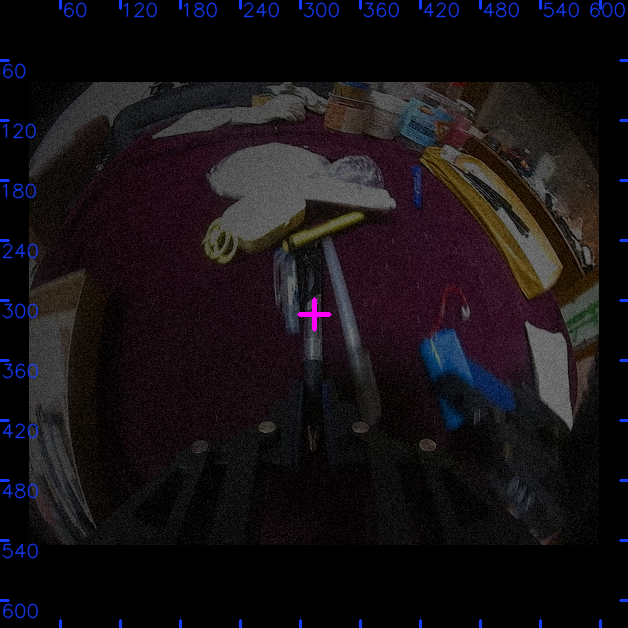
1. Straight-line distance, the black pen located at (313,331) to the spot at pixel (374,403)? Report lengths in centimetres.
Close to 5.9 cm.
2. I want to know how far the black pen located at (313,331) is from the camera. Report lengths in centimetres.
13.4 cm or so.
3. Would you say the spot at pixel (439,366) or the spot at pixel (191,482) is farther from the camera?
My answer is the spot at pixel (439,366).
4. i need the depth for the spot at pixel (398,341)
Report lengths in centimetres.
Approximately 14.8 cm.
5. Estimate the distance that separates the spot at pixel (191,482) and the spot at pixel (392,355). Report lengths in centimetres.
Somewhere around 13.7 cm.
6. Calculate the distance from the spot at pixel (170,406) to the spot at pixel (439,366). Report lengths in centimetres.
Roughly 17.6 cm in a straight line.
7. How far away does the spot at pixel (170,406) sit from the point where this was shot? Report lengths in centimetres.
Around 11.0 cm.
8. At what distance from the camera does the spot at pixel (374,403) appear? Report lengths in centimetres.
12.6 cm from the camera.
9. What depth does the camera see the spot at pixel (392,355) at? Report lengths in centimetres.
Its depth is about 14.4 cm.
